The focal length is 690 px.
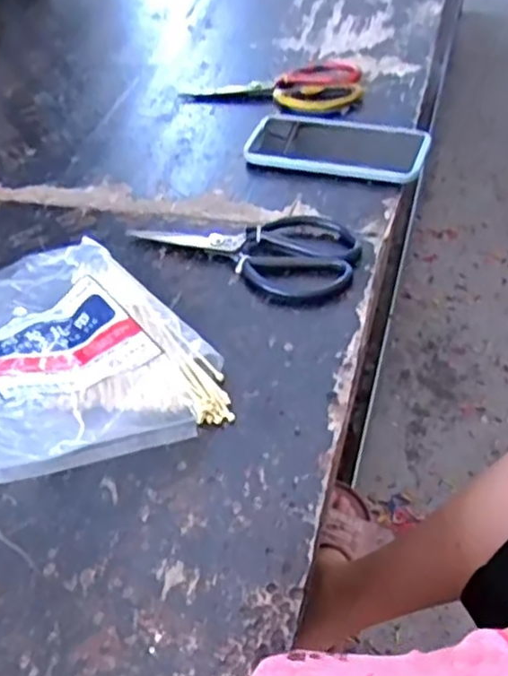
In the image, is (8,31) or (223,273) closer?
(223,273)

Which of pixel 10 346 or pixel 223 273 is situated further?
pixel 223 273

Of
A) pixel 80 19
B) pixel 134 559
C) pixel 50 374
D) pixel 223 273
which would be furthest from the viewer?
pixel 80 19

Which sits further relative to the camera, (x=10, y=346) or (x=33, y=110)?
(x=33, y=110)

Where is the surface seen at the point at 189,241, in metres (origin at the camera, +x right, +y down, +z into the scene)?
(-0.056, -0.079, 0.618)

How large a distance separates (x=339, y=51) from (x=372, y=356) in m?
0.410

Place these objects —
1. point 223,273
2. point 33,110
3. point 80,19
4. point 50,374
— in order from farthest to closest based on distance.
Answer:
point 80,19, point 33,110, point 223,273, point 50,374

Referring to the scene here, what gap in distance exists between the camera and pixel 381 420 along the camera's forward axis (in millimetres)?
1147

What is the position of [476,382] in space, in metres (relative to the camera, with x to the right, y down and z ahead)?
(0.378, 0.082, 1.193)

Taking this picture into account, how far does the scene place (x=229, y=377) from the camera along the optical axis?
50.6 centimetres

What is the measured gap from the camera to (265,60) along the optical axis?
876 mm

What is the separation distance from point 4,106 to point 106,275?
1.243 feet

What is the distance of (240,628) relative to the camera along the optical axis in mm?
372

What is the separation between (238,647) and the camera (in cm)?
36.4

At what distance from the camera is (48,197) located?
2.267 feet

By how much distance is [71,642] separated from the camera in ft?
1.228

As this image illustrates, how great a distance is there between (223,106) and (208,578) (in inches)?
22.14

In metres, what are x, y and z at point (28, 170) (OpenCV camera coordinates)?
(-0.229, -0.164, 0.729)

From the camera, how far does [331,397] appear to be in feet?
1.604

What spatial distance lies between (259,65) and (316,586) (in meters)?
0.604

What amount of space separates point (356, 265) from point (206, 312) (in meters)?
0.130

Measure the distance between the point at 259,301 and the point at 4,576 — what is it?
0.284 metres

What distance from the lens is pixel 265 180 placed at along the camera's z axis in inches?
27.24
